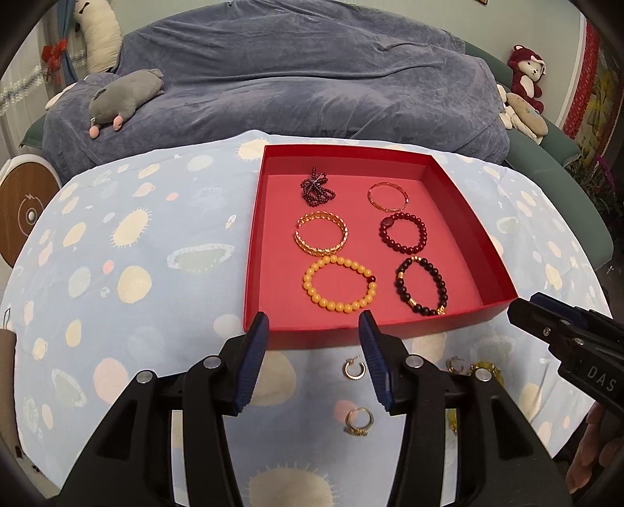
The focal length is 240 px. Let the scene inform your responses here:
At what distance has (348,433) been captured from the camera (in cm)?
14.2

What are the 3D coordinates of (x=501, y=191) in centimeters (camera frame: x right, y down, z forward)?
(38.7, -12.7, 36.8)

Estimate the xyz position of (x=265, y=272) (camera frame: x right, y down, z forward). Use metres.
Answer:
(-0.045, 0.018, 0.223)

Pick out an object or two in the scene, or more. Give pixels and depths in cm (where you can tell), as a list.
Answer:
- shallow red cardboard tray (499,273): 19.1 cm
- yellow bead bracelet (338,284)

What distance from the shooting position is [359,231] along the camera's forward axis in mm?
266

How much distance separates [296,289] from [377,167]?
0.217m

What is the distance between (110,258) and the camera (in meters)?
0.218

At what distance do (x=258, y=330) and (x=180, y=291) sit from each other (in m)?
0.145

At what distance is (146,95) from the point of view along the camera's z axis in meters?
0.693

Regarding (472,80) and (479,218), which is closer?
(479,218)

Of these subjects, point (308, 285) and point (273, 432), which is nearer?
point (273, 432)

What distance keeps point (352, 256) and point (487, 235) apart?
0.154 metres

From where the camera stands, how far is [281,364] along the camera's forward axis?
0.174m

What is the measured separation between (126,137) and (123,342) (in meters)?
0.869

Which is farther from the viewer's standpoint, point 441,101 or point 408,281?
point 441,101

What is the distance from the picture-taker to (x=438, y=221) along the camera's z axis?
28.6 centimetres

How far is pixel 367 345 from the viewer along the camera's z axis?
99mm

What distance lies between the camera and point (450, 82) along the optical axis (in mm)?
859
